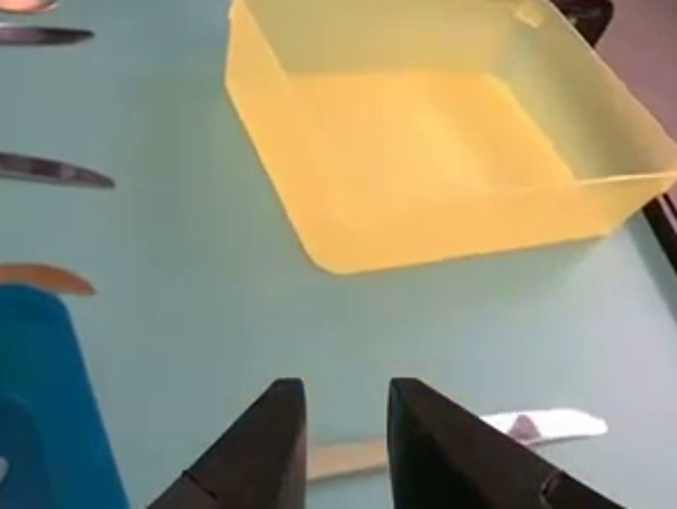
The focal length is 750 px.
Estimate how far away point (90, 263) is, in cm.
36.8
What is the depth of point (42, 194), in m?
0.384
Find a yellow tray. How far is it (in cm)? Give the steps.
Pixel: (457, 137)
Edges: (245, 125), (659, 125)
Apparent size = 659 - 245 = 414 px
Actual size ≈ 27.2 cm
Distance = focal length × actual size / apparent size = 750 × 27.2 / 414 = 49.3 cm
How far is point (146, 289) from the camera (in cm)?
36.9
